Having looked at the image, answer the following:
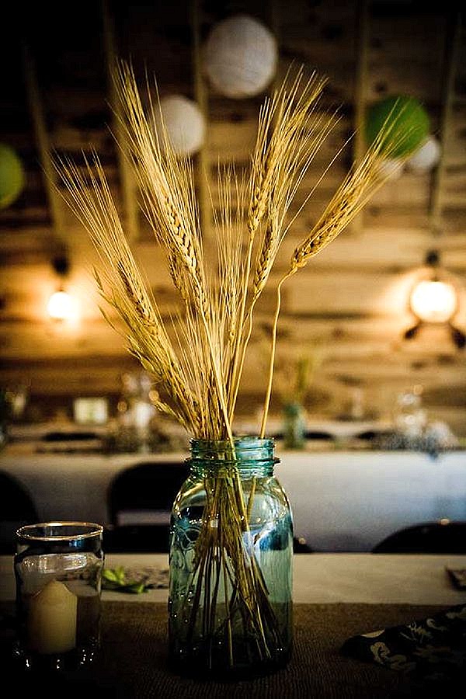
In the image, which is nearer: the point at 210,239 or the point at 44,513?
the point at 44,513

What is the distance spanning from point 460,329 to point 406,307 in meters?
0.45

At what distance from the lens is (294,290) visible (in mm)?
6469

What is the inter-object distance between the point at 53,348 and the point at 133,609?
5668 mm

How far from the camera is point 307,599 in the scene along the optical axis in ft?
3.77

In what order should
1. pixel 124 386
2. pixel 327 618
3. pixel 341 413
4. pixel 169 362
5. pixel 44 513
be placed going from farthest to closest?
pixel 341 413 > pixel 124 386 > pixel 44 513 > pixel 327 618 > pixel 169 362

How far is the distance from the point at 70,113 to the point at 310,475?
401 centimetres

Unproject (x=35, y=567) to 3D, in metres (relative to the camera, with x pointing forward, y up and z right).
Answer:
(0.85, -0.22, -0.20)

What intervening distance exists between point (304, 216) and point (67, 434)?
293cm

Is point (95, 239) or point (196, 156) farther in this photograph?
point (196, 156)

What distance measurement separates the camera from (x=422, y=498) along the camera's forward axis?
2.89 meters

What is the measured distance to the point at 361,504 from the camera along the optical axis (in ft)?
9.45

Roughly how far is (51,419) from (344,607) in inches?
228

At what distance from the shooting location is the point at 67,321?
6555 millimetres

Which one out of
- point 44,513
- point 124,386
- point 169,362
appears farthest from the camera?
point 124,386

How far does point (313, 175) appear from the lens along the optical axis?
241 inches

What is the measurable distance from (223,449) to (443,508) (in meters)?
2.24

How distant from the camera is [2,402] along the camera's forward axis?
3301 mm

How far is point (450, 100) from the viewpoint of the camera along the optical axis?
219 inches

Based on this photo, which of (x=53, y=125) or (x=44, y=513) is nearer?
(x=44, y=513)

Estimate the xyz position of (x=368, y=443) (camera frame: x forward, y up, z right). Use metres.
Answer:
(3.38, -0.38, 0.55)

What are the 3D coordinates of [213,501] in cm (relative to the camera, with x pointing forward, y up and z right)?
(82, -15, -2)

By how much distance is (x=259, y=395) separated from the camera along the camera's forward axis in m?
6.49
